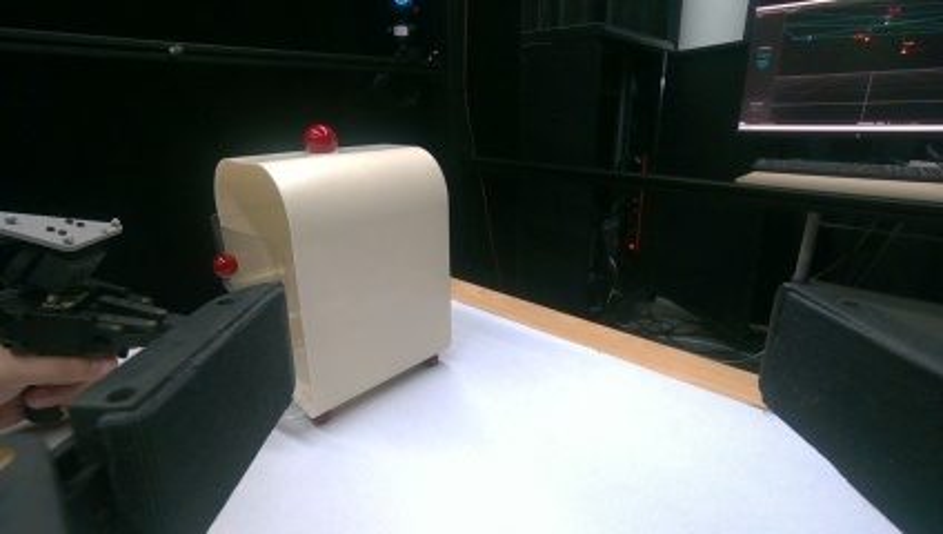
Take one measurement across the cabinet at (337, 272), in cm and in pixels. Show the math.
Actual span: about 20.3 cm
Edge pixels: (327, 151), (349, 399)
Span in the image = sqrt((349 - 327)^2 + (399 - 151)^2) = 249 px
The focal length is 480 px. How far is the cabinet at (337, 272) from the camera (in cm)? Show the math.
Distance = focal length * actual span / span in the image = 480 * 20.3 / 249 = 39.1 cm
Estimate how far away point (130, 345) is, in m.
0.346
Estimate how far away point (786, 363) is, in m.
0.083
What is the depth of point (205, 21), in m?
1.137
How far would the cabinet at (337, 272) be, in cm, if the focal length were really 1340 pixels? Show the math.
Distance = focal length * actual span / span in the image = 1340 * 20.3 / 249 = 109.2 cm
